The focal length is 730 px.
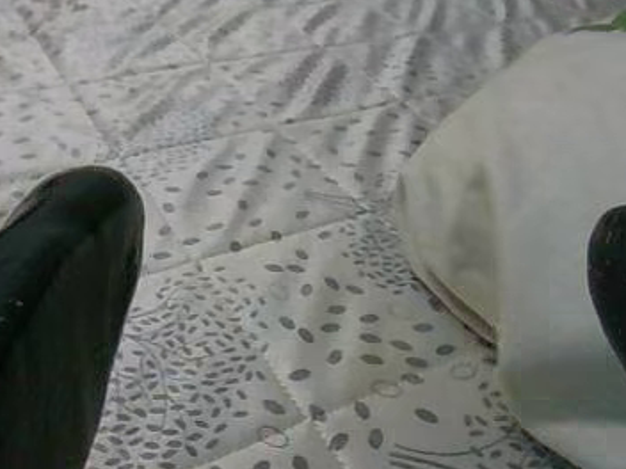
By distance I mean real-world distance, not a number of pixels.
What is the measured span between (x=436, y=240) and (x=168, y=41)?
0.325 meters

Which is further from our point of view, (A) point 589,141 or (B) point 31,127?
(B) point 31,127

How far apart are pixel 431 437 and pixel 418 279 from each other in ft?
0.291

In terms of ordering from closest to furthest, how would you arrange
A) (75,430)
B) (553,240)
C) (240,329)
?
(75,430) → (553,240) → (240,329)

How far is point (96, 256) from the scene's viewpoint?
84 millimetres

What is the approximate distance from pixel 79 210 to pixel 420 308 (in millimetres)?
257

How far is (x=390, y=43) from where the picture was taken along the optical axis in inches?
22.64

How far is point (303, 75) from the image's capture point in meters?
0.515

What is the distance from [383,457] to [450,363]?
2.22 inches

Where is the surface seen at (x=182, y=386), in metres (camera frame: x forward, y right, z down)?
(0.282, -0.050, 0.057)

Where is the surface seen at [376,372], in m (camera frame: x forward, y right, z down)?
(0.295, 0.025, 0.055)

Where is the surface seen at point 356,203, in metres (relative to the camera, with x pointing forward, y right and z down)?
(0.391, 0.023, -0.018)

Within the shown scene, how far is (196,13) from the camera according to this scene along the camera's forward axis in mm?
594

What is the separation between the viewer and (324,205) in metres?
0.387

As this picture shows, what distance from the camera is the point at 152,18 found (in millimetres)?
580

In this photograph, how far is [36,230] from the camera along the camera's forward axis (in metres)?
0.078

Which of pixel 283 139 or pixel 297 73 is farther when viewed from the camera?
pixel 297 73

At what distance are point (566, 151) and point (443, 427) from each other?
112 mm

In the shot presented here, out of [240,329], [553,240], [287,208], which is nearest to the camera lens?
[553,240]

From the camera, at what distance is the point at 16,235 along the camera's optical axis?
0.077 meters

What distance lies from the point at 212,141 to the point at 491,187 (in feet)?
0.685

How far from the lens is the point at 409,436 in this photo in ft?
0.893

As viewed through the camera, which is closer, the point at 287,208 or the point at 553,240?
the point at 553,240
